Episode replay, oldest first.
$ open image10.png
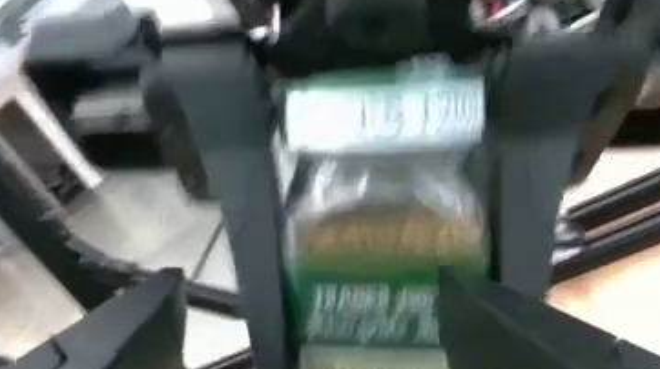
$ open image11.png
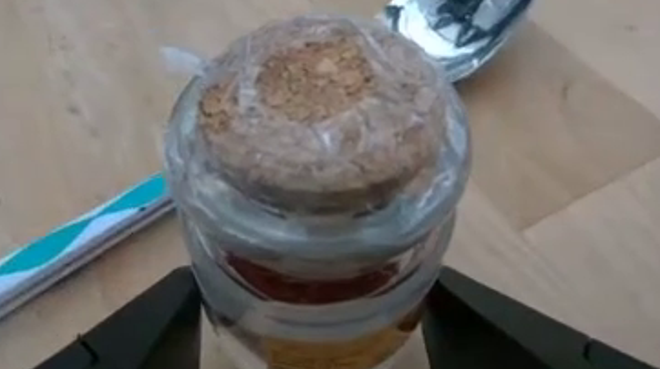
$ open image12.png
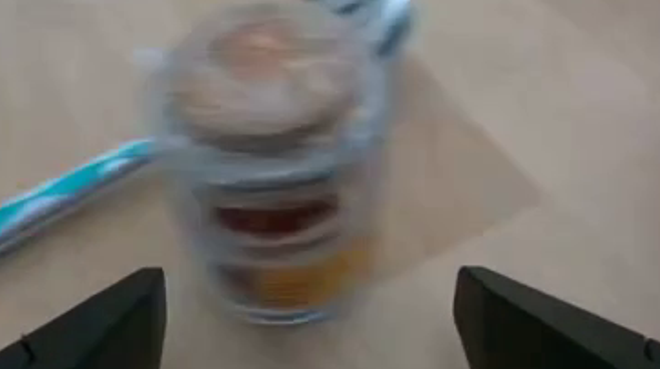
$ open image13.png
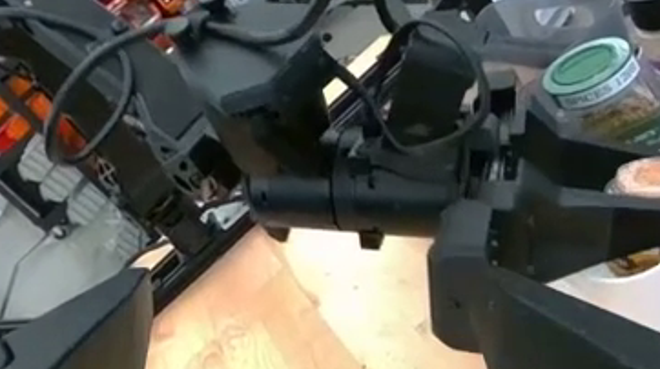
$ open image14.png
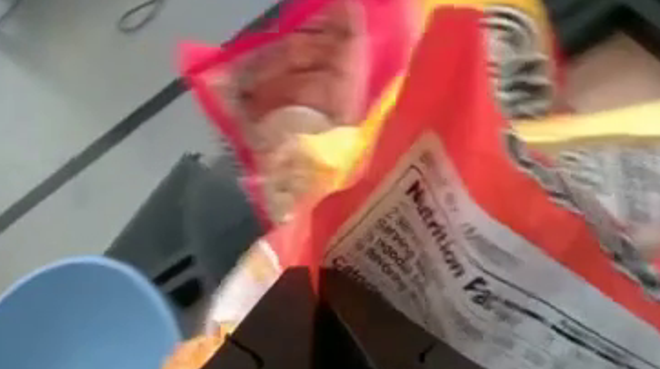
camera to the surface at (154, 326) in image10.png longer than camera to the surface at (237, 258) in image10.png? no
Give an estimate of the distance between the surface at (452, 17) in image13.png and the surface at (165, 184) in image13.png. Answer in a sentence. A string stretched from the surface at (452, 17) in image13.png to the surface at (165, 184) in image13.png would measure 0.443 meters.
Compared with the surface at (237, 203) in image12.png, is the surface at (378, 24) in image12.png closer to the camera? no
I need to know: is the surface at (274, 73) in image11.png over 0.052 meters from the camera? yes
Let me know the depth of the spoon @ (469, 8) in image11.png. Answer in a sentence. The spoon @ (469, 8) in image11.png sits 0.165 meters from the camera.
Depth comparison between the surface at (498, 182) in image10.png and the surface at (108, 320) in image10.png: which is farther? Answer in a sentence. As for the surface at (498, 182) in image10.png and the surface at (108, 320) in image10.png, the farther away is the surface at (498, 182) in image10.png.
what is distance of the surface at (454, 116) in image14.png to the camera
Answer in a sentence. The surface at (454, 116) in image14.png sits 0.111 meters from the camera.
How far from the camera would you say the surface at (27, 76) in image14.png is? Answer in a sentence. Looking through the camera, the surface at (27, 76) in image14.png is about 2.063 meters away.
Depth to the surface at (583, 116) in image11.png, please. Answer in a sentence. The depth of the surface at (583, 116) in image11.png is 0.160 meters.
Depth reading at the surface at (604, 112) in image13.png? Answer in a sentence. The camera is separated from the surface at (604, 112) in image13.png by 0.325 meters.
